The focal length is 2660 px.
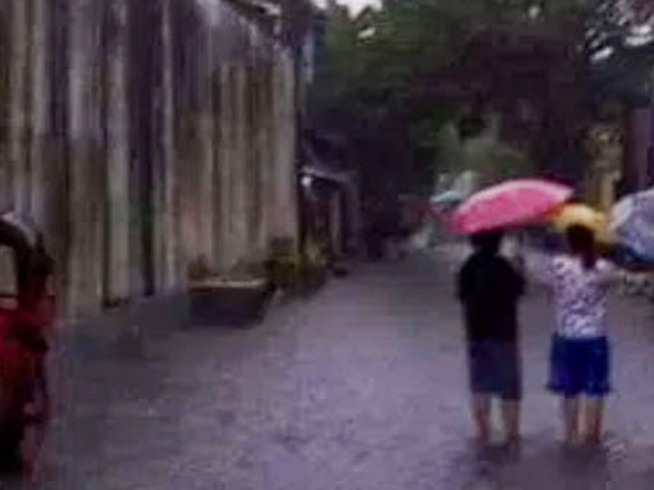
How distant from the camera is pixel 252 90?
156ft

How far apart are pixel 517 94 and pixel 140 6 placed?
71.6 ft

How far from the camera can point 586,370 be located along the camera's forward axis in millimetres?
17530

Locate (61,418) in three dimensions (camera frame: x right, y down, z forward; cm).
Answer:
(-195, 128, 1984)

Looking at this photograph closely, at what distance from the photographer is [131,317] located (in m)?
31.1

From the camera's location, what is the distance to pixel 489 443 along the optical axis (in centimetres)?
1772

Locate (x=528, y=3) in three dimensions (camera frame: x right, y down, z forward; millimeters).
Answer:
(3976, -4787, 52420)

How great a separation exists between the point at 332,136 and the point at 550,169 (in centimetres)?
1337

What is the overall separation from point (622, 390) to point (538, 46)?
30.5 metres

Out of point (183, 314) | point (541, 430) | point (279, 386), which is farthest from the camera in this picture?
point (183, 314)

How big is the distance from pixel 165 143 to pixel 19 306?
19681 millimetres

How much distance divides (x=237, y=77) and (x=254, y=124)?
2708 millimetres

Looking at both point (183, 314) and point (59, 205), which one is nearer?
point (59, 205)

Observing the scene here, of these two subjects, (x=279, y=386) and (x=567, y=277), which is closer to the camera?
(x=567, y=277)

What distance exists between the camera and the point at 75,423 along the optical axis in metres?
19.5

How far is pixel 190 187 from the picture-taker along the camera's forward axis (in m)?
38.5

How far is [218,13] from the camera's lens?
42.4 meters

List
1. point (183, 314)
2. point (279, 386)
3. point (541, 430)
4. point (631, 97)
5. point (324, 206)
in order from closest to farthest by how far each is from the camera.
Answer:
1. point (541, 430)
2. point (279, 386)
3. point (183, 314)
4. point (631, 97)
5. point (324, 206)

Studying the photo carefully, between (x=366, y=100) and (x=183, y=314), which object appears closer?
(x=183, y=314)

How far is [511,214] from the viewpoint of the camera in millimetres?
18212

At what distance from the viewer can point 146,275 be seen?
33297mm

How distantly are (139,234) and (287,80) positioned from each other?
72.6ft

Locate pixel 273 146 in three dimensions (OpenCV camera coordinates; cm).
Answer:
(-103, -190, 5124)
